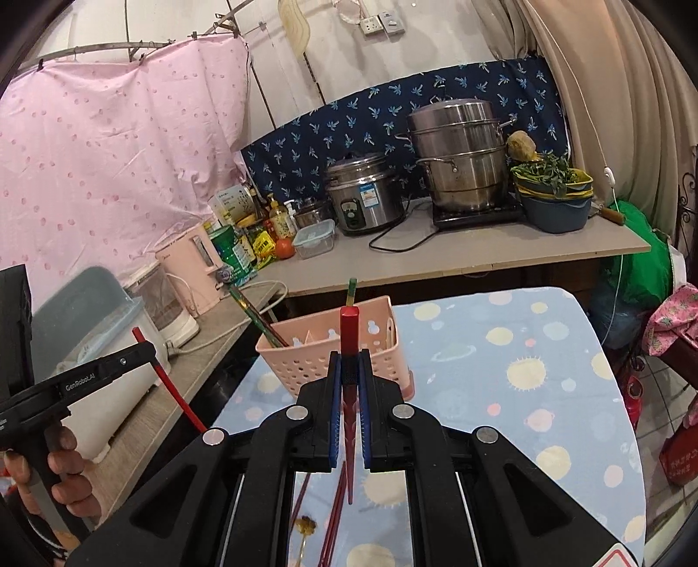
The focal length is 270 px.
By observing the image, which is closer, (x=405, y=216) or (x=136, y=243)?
(x=136, y=243)

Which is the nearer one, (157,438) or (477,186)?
(157,438)

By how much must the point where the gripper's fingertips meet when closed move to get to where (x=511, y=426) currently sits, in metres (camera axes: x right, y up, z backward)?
(0.196, -0.127, -0.131)

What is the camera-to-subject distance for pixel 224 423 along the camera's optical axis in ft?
1.40

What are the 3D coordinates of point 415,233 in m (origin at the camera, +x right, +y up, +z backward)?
(0.195, 0.180, -0.795)

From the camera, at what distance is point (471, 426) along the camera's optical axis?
0.28 m

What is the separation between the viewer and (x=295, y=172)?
1.15 metres

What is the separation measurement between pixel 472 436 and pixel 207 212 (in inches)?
48.15

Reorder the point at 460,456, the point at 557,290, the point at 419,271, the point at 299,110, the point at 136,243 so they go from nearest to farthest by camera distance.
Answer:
1. the point at 460,456
2. the point at 557,290
3. the point at 419,271
4. the point at 136,243
5. the point at 299,110

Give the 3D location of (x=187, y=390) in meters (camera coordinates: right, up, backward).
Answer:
(-0.320, -0.191, -0.437)

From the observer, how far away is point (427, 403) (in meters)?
0.34

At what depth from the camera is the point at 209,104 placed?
0.84 m

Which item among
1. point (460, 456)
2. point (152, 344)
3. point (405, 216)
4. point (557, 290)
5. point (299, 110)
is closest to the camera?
point (460, 456)

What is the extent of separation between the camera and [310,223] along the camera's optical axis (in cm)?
108.1

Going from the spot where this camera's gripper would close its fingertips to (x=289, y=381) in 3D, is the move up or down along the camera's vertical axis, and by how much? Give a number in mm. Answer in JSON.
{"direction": "down", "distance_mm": 90}

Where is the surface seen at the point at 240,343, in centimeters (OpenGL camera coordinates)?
(-31.1, -14.0, -71.1)

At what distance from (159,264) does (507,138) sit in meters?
1.11

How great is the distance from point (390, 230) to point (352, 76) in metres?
0.75

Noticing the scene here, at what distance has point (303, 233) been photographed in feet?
3.11

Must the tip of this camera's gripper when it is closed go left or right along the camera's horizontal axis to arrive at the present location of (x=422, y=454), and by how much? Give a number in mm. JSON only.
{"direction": "right", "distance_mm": 16}

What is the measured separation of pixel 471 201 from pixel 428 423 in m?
0.74

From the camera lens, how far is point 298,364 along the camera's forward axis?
0.34m

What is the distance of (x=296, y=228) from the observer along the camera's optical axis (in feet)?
3.71

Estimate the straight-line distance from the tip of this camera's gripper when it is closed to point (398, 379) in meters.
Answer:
0.24

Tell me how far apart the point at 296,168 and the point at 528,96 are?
3.413 feet

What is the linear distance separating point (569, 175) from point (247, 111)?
1.39 metres

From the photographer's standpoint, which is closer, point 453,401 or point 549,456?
point 549,456
